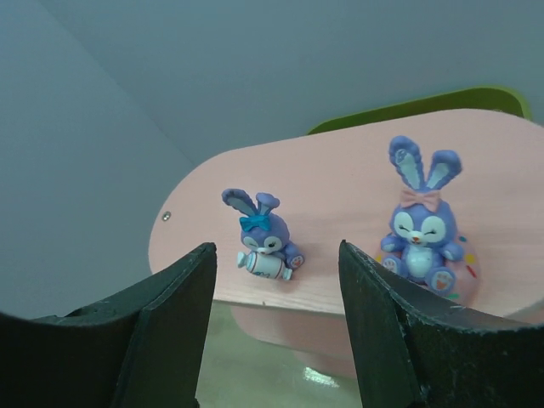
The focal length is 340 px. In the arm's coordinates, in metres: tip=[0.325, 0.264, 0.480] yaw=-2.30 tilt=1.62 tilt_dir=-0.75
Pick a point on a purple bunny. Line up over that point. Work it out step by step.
Purple bunny: pixel (265, 233)
Spot straight below the gripper: (354, 334)
Offset right in the picture ≈ -0.036 m
Offset up in the picture ≈ 0.059 m
Picture right, in the arm's axes = (cos(yaw), sin(yaw)) = (cos(-2.30), sin(-2.30)) = (-0.666, -0.746)
Picture up, in the arm's axes = (-sin(yaw), cos(yaw)) = (0.746, -0.666)
Move = offset right · picture right + offset up · picture up = -0.036 · (-0.666, -0.746) + 0.059 · (0.746, -0.666) = (0.068, -0.012) m
Target = tip + move = (0.325, 0.264) + (0.068, -0.012) = (0.393, 0.252) m
Distance to move = √(0.068² + (-0.012)²) = 0.069 m
Lined up to begin with (within 0.02 m)? 0.069 ≥ 0.02, so no
